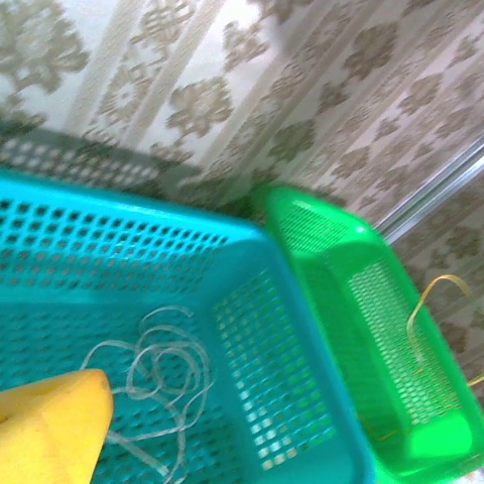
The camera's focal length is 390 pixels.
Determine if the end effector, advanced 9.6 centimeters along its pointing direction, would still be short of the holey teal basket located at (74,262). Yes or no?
yes
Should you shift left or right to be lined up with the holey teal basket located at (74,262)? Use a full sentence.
The holey teal basket located at (74,262) lies to the gripper's left.
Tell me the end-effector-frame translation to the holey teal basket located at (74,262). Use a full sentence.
Measured from the fingertips in the gripper's own frame, the holey teal basket located at (74,262) lies 18.3 centimeters left, 8.0 centimeters down and 20.6 centimeters forward.
